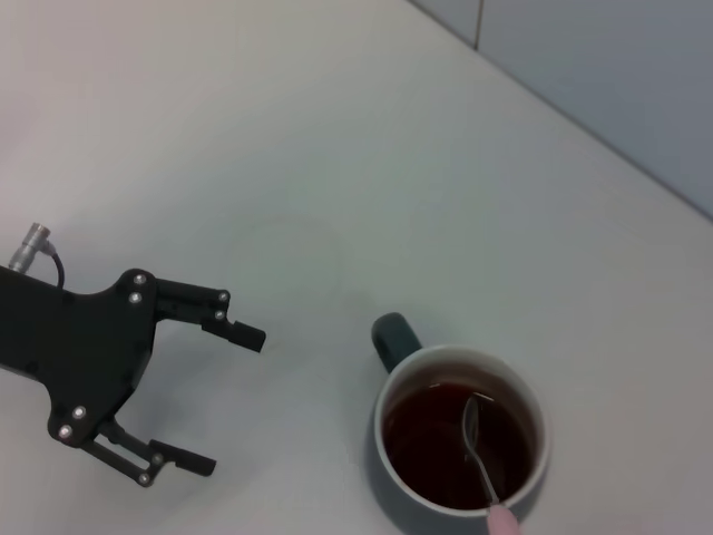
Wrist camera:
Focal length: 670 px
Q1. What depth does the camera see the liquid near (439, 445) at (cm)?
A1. Roughly 36 centimetres from the viewpoint.

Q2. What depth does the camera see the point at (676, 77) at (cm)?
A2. Roughly 39 centimetres from the viewpoint.

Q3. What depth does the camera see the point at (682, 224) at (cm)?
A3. Roughly 44 centimetres from the viewpoint.

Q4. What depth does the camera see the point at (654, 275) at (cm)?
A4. Roughly 43 centimetres from the viewpoint.

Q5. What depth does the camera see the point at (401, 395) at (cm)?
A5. Roughly 35 centimetres from the viewpoint.

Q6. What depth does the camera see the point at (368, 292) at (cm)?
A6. Roughly 43 centimetres from the viewpoint.

